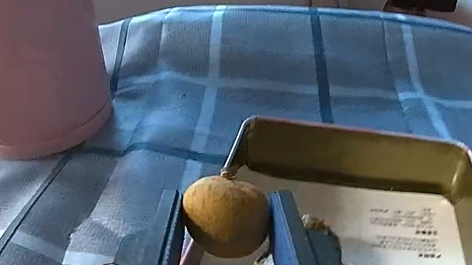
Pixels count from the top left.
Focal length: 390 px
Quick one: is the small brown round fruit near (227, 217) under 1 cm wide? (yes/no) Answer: no
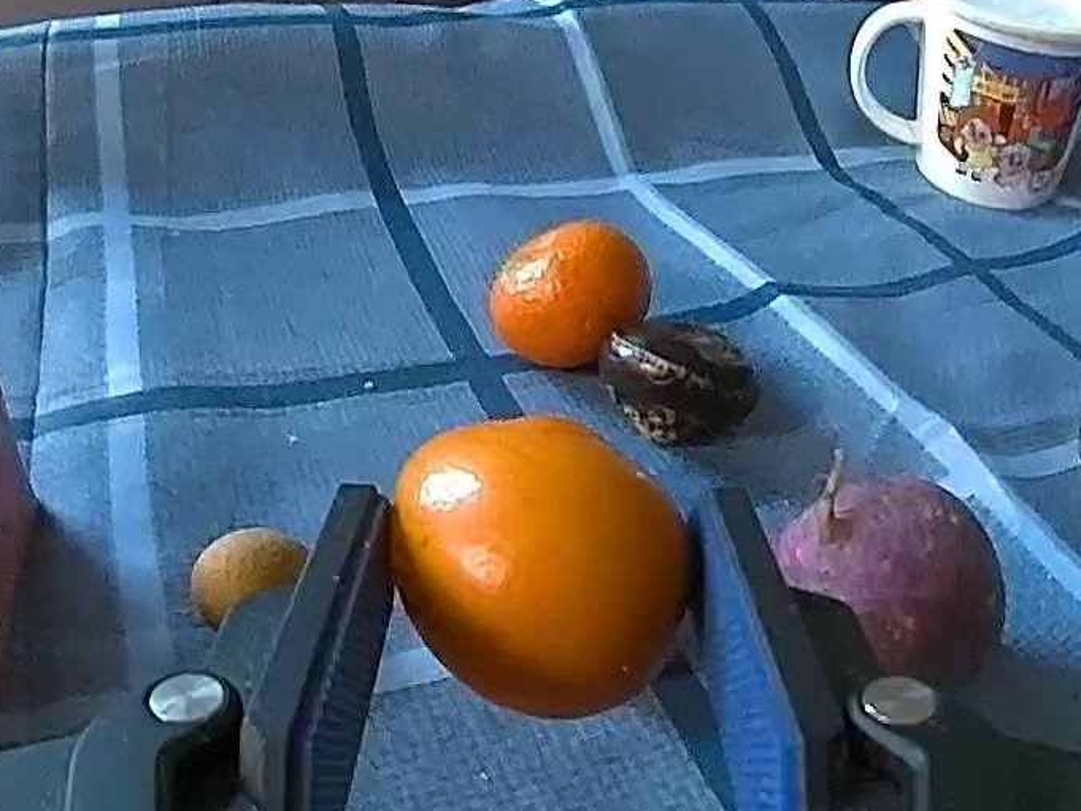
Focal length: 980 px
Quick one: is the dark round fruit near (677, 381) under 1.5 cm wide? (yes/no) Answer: no
